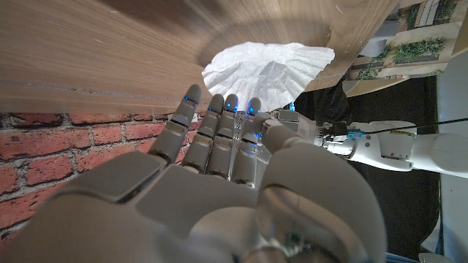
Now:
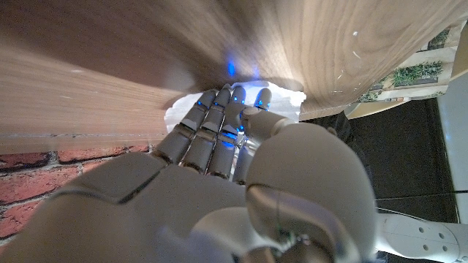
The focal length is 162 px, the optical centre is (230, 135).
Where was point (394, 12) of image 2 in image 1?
out of view
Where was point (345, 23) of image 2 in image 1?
out of view
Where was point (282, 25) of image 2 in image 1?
out of view
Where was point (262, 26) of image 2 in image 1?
out of view
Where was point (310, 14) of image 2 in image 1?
out of view
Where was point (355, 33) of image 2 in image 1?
out of view
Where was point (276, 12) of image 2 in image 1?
out of view
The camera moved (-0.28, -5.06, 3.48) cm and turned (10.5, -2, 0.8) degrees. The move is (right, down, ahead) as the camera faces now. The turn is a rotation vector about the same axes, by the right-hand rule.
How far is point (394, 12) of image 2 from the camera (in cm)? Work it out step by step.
Same point in image 1: out of view, so can't triangulate
Depth: about 9.7 cm
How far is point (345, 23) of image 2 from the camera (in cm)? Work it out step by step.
Same point in image 1: out of view, so can't triangulate
Depth: about 9.9 cm
